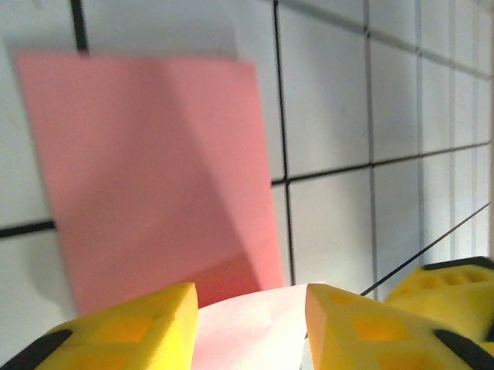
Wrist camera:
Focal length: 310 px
pre-approach gripper alignment for the creased paper at 155,170: left by 0.038 meters; up by 0.023 meters
the creased paper at 155,170 distance from viewpoint: 0.125 meters
